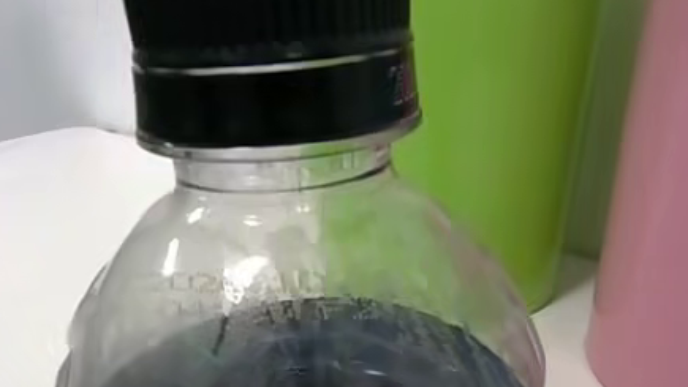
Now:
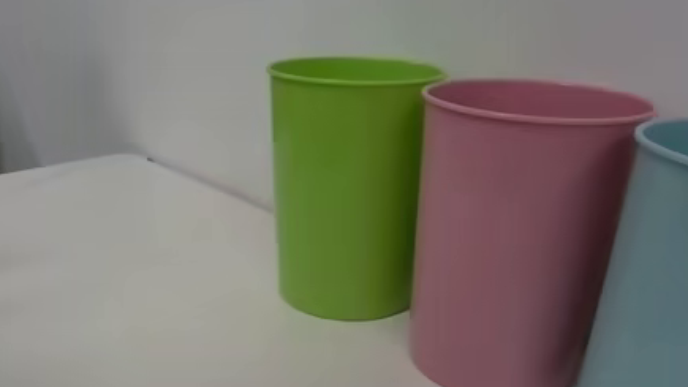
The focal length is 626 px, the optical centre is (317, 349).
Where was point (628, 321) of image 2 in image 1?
out of view
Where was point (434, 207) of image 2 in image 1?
out of view
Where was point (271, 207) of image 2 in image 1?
hidden
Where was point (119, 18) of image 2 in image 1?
out of view
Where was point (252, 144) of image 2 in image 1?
hidden
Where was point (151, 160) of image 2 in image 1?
[111, 131]
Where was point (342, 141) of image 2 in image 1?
out of view
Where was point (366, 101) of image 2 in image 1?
out of view
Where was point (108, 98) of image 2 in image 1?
[48, 56]
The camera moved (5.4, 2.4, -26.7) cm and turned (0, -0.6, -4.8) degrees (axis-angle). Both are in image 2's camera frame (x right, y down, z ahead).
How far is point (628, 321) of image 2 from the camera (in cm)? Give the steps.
In image 1: out of view, so can't triangulate
Depth by eye ≈ 36.6 cm
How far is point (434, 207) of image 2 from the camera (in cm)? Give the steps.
In image 1: out of view, so can't triangulate
Depth by eye ≈ 46.9 cm
